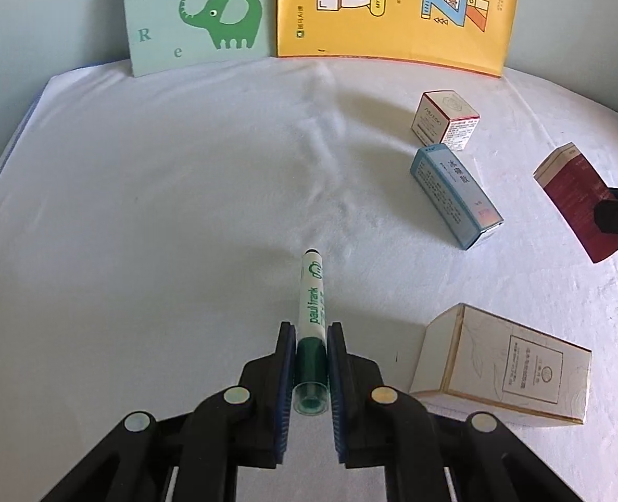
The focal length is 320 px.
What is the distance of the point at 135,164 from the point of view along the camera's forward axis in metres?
0.255

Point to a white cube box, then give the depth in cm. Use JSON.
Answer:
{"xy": [446, 118], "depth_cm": 23.6}

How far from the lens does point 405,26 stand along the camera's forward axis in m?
0.312

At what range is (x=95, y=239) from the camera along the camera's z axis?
0.218 meters

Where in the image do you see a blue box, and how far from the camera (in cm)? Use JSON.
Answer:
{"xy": [456, 201], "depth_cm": 21.4}

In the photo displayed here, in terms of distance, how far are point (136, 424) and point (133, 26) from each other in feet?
1.286

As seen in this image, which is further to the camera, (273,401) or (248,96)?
(248,96)

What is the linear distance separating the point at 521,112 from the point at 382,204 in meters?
0.314

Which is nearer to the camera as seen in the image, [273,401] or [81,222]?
[273,401]

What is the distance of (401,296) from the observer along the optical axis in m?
0.197

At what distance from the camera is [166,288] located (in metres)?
0.198

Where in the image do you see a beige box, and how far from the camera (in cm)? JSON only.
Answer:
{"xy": [503, 367], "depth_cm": 13.8}

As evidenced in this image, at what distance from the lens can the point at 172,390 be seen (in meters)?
0.166

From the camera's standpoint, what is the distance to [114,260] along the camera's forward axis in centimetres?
20.8

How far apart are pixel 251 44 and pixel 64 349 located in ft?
1.187

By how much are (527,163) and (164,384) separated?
395mm

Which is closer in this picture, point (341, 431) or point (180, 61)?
point (341, 431)

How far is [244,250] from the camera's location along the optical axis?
0.690 feet

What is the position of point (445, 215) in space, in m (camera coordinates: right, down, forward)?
(0.104, -0.028, 0.226)

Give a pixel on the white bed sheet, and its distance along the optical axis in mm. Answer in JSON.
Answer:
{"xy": [154, 227], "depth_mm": 221}

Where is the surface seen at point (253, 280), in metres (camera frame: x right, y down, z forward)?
(-0.035, 0.018, 0.200)
